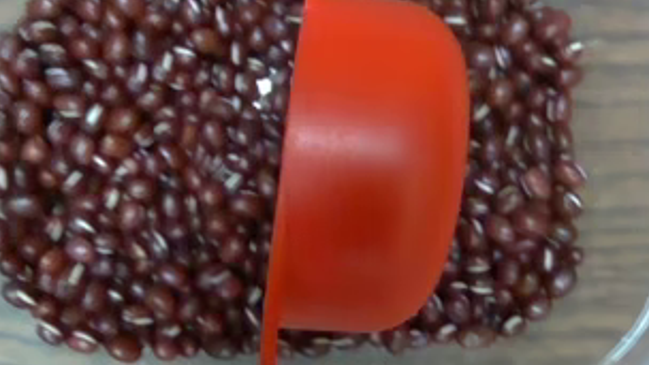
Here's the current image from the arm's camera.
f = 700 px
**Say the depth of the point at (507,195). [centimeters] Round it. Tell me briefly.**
Seen from the camera, the point at (507,195) lies at a depth of 16cm.

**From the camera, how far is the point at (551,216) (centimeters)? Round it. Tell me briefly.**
From where the picture was taken, the point at (551,216) is about 16cm away.

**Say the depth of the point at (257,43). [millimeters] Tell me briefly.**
The estimated depth of the point at (257,43) from the camera is 157mm.

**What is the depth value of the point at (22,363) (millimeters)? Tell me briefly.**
The point at (22,363) sits 186mm from the camera.

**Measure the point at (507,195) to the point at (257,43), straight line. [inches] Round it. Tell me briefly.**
The point at (257,43) lies at a distance from the point at (507,195) of about 3in.

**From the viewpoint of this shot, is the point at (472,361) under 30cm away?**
Yes.

